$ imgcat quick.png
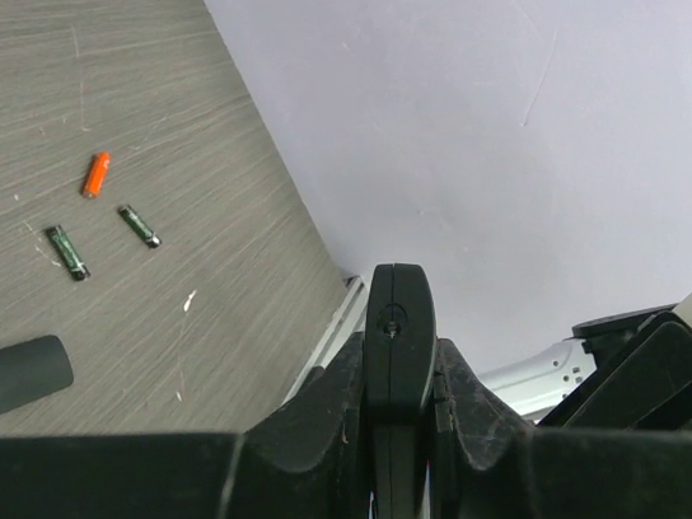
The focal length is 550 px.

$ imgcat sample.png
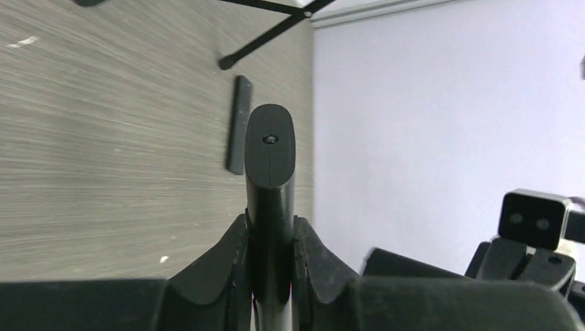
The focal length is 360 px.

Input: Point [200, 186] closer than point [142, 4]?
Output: no
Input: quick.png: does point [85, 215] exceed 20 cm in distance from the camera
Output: yes
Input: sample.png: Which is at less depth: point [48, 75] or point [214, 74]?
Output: point [48, 75]
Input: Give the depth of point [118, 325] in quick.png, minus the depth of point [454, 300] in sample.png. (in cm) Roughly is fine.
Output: 42 cm
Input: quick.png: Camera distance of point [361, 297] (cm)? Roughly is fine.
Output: 84 cm
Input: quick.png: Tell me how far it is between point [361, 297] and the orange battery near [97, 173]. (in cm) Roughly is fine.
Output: 45 cm
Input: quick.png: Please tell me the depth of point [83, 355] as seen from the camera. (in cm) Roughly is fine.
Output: 42 cm
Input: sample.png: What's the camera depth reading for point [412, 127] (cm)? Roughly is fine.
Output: 83 cm
